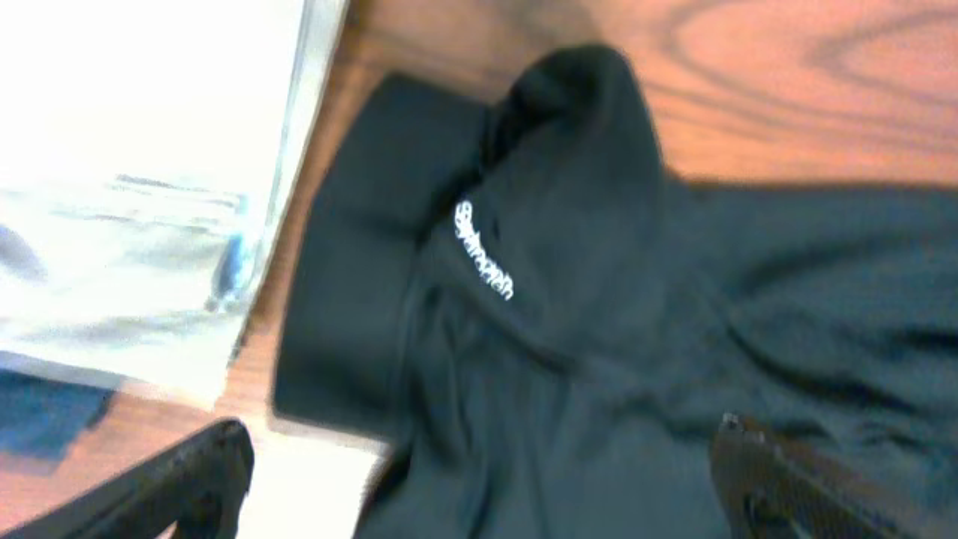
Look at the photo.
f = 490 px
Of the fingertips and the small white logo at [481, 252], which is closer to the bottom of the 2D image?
the fingertips
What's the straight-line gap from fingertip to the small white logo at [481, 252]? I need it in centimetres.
16.8 centimetres
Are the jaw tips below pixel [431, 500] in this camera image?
no
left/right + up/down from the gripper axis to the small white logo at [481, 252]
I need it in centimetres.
0.1 centimetres to the left / 3.3 centimetres down
